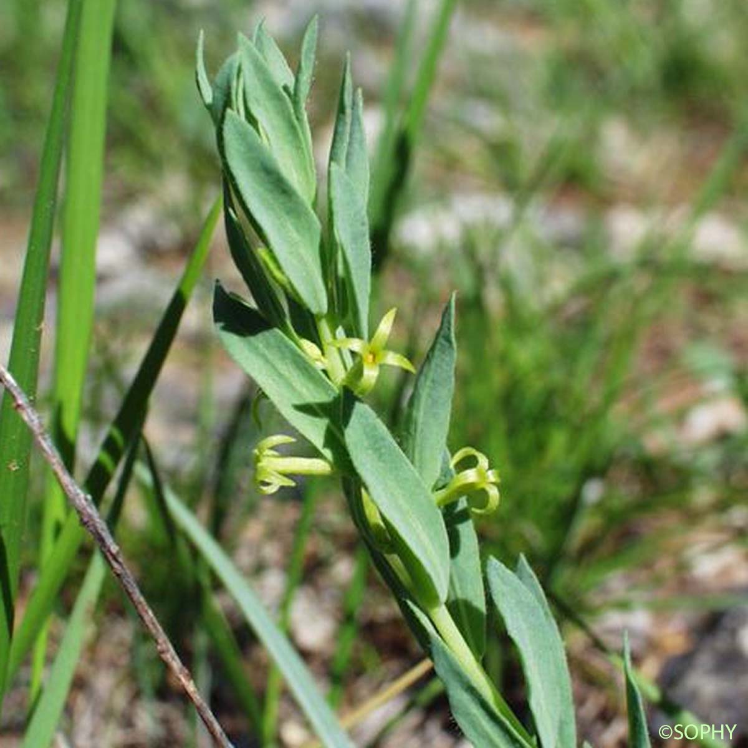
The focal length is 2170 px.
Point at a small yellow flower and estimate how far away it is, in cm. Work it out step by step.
Location: (371, 356)
Edge pixels: (352, 389), (396, 310)
Size in the image = √((396 − 352)² + (389 − 310)²) = 90 px
Real size ≈ 1.2 cm
Distance from the camera = focal length × real size ÷ size in the image = 2170 × 1.2 ÷ 90 = 28.9 cm
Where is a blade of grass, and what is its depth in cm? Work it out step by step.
Location: (112, 447)
Edge pixels: (11, 676), (220, 201)
Size in the image = √((220 − 11)² + (676 − 201)²) = 519 px
Real size ≈ 8.1 cm
Distance from the camera = focal length × real size ÷ size in the image = 2170 × 8.1 ÷ 519 = 33.9 cm
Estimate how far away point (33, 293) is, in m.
0.314
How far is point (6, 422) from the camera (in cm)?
31.7
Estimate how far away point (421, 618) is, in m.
0.282
